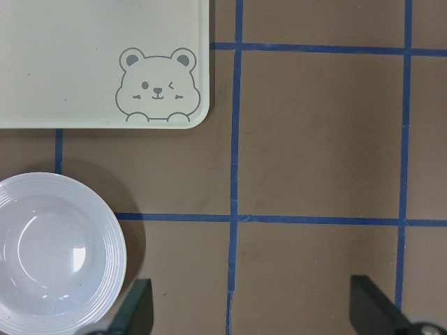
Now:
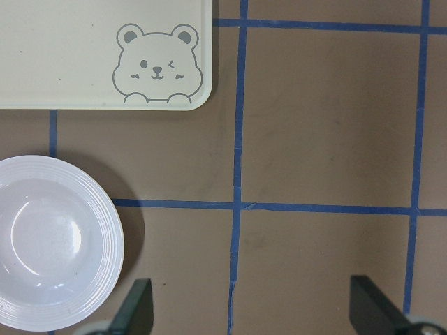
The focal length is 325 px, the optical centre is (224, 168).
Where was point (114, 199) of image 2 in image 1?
[117, 213]
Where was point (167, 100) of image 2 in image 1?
[167, 119]
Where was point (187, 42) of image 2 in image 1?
[186, 64]
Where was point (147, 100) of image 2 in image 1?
[148, 119]
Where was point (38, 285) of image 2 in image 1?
[44, 296]
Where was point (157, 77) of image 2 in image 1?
[157, 97]
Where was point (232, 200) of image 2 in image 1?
[229, 213]
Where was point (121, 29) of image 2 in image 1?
[123, 53]
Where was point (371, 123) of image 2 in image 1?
[360, 139]
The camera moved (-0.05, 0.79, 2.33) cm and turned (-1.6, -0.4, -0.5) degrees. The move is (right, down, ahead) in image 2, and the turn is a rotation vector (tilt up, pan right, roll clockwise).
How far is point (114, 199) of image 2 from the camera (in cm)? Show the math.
In image 1: (117, 213)
Lens distortion: small
Corrected for the turn = (117, 213) rotated by (1.6, 0.4, 0.5) degrees = (120, 203)
Disparity in x = 120 - 114 = 6 px, too small to triangulate
Depth by eye ≈ 42.9 cm
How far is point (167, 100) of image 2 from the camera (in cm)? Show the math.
In image 1: (167, 119)
Lens distortion: small
Corrected for the turn = (167, 119) rotated by (1.6, 0.4, 0.5) degrees = (170, 109)
Disparity in y = 109 - 100 = 9 px, too small to triangulate
Depth by eye ≈ 41.9 cm
